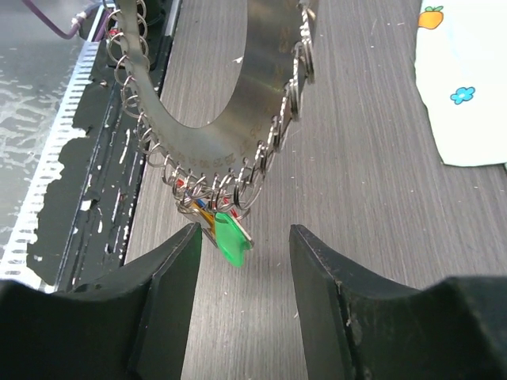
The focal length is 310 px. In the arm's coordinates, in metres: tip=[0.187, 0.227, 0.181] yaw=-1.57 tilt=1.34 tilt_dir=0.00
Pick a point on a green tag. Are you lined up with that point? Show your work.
Green tag: at (227, 226)
Going straight down, the gripper lands at: (244, 236)
Offset right in the image ≈ -0.009 m
Offset up in the image ≈ 0.003 m
Image right, in the arm's axes = (cos(yaw), sin(yaw)) = (cos(-1.57), sin(-1.57)) = (0.001, -1.000)
Image up, in the arm's axes = (-sin(yaw), cos(yaw)) = (1.000, 0.001)
Move = offset right · image right + offset up · image up = -0.009 · (0.001, -1.000) + 0.003 · (1.000, 0.001) = (0.003, 0.009) m
Target = tip + move = (0.187, 0.227) + (0.003, 0.009) = (0.190, 0.236) m
Length of the move = √(0.003² + 0.009²) = 0.009 m
Lined up (within 0.02 m)? 0.009 < 0.02, so yes
